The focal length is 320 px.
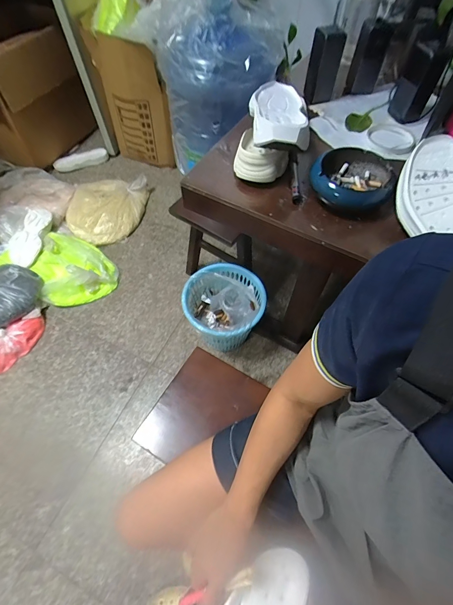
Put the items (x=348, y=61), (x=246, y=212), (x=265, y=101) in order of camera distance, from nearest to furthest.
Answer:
(x=246, y=212)
(x=265, y=101)
(x=348, y=61)

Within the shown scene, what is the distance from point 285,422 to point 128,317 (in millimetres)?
911

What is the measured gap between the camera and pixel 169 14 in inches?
25.51

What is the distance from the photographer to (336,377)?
0.336m

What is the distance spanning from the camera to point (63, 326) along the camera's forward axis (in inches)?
47.03

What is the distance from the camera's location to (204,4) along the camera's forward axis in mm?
625

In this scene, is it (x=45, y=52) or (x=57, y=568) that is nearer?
(x=57, y=568)

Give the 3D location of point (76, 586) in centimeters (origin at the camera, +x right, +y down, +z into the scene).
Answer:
(-38.4, 72.6, 81.1)

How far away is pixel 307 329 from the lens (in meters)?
1.124

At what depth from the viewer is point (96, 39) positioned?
117.4 centimetres

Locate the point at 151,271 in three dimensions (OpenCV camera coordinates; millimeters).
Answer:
(-313, -130, 1323)

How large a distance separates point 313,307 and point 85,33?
4.239ft

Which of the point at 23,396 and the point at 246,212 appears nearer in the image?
the point at 246,212

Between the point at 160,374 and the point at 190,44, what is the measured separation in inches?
35.97

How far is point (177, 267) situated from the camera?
1.357m

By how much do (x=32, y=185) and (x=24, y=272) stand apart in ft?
1.616

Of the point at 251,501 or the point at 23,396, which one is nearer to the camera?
the point at 251,501

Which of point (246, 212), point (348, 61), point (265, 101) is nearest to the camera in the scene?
point (246, 212)

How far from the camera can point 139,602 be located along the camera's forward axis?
2.618ft

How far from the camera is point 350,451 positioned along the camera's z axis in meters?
0.425

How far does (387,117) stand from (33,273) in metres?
1.222

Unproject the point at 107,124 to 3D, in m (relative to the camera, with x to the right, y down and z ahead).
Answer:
(-0.552, -0.824, 1.472)

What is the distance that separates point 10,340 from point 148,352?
478 millimetres
